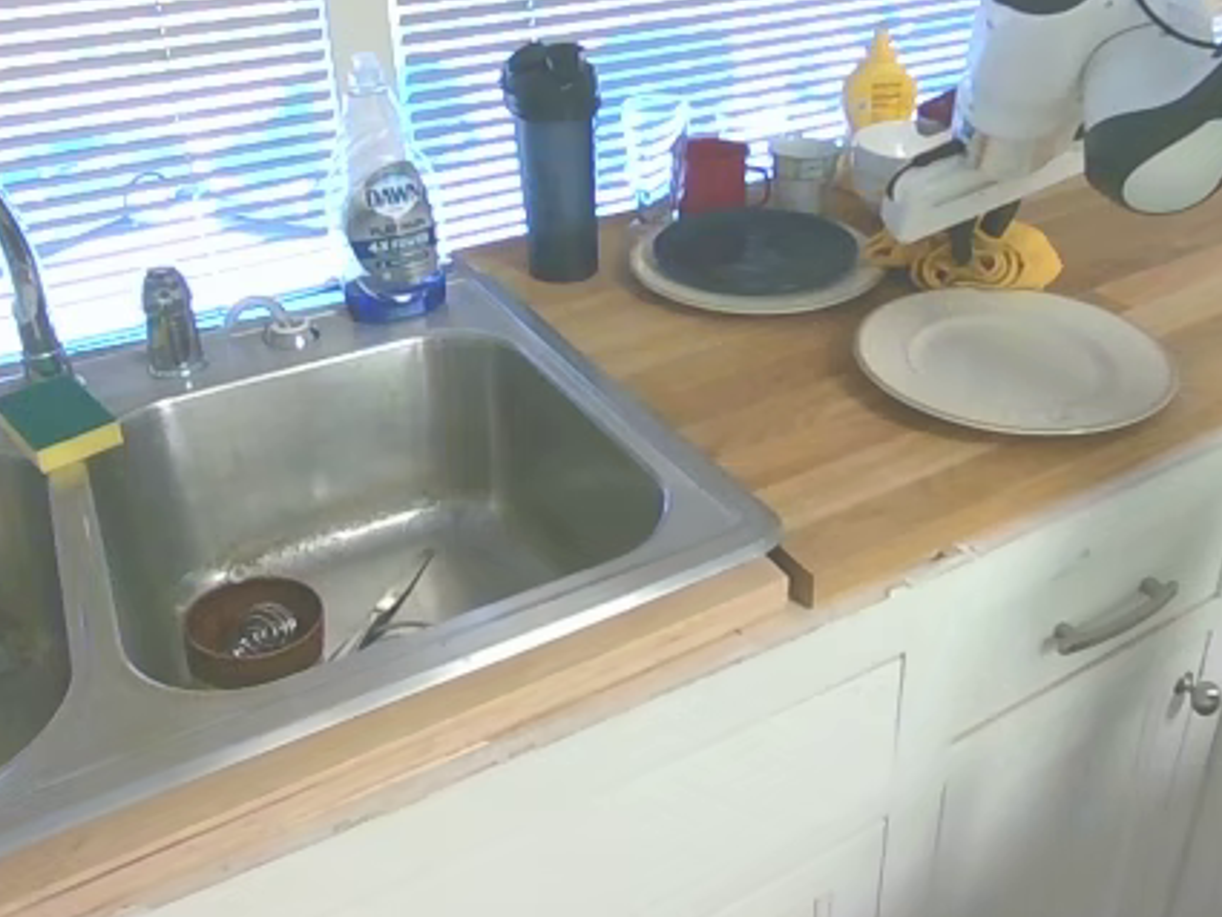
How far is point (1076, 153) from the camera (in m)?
0.972
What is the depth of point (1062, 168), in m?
0.982
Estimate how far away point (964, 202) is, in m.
0.966
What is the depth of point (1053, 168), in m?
0.977
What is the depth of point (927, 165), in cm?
92.1
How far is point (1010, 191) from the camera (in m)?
0.980
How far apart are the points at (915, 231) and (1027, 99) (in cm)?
16.9
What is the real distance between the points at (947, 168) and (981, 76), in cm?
10.4
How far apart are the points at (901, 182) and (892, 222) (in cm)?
5.0
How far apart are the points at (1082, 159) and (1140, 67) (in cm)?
20.1
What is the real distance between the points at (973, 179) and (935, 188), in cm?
3.6
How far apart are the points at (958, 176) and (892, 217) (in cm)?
6.5
